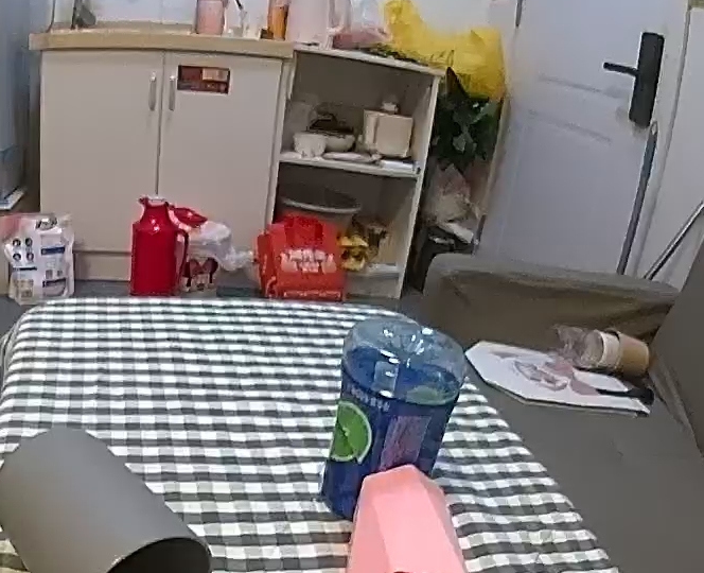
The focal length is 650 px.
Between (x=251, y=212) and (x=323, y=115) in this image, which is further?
(x=323, y=115)

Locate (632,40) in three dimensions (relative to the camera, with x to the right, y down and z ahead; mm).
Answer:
(797, -716, 1609)

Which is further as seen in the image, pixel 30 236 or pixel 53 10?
pixel 53 10

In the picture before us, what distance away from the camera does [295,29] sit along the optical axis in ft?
6.622

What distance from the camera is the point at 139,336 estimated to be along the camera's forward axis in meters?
0.545

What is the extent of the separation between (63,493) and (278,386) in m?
0.264

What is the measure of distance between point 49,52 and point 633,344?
166.5cm

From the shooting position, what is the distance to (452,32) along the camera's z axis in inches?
91.08

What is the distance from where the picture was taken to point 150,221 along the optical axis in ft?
5.307

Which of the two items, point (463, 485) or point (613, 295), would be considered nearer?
point (463, 485)

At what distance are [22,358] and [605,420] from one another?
0.945 metres

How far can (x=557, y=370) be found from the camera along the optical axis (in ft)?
3.890

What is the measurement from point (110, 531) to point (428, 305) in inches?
40.49

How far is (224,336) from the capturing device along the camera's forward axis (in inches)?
22.58

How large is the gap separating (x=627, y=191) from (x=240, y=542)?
1.606 m

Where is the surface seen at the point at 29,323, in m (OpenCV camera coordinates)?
(-0.285, 0.023, 0.534)

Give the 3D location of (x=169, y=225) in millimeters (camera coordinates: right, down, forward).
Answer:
(-453, -165, 1624)

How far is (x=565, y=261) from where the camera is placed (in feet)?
6.298

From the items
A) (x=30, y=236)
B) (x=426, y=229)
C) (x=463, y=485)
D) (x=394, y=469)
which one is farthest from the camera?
(x=426, y=229)

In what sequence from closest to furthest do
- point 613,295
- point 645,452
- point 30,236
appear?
1. point 645,452
2. point 613,295
3. point 30,236

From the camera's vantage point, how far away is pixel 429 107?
2.127m

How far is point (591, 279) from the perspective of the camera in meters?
1.273

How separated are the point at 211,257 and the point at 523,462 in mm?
1415
